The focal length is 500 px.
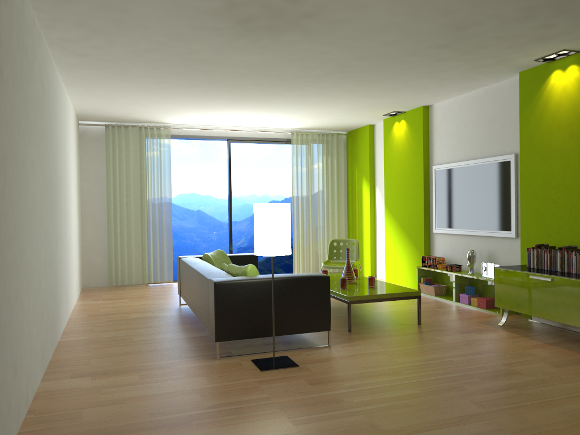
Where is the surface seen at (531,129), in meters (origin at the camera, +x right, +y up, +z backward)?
(2.53, 0.92, -5.26)

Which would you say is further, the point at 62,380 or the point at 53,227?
the point at 53,227

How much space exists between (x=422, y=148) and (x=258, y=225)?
4.09 m

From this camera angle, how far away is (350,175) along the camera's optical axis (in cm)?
931

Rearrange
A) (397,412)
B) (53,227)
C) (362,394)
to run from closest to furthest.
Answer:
(397,412), (362,394), (53,227)

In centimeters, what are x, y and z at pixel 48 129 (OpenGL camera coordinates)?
(-204, 74, -425)

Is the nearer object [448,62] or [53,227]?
[53,227]

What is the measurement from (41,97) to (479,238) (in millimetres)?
4992

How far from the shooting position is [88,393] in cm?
330

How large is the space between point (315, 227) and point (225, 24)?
5604 mm

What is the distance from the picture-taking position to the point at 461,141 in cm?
648

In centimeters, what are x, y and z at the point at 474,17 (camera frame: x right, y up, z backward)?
(141, 153, -384)

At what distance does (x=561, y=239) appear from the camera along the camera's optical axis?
194 inches

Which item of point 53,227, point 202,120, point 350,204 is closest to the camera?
point 53,227

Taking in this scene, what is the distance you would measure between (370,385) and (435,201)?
4.13 m

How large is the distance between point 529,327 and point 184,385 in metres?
3.41

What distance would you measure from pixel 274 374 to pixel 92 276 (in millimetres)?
5350

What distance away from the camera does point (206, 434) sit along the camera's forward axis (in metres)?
2.67

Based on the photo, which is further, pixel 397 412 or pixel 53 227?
pixel 53 227

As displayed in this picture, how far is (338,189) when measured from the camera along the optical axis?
9.27 m

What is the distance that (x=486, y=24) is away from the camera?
13.0 ft

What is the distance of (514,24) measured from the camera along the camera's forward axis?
3991 mm

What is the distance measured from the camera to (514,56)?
485cm
